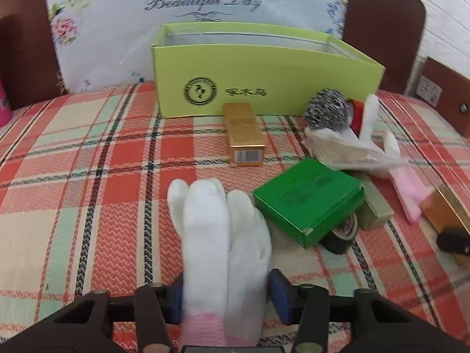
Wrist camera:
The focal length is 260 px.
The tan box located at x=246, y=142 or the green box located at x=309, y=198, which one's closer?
The green box.
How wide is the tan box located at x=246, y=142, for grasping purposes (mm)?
31 mm.
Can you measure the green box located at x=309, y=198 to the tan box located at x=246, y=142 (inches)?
3.2 in.
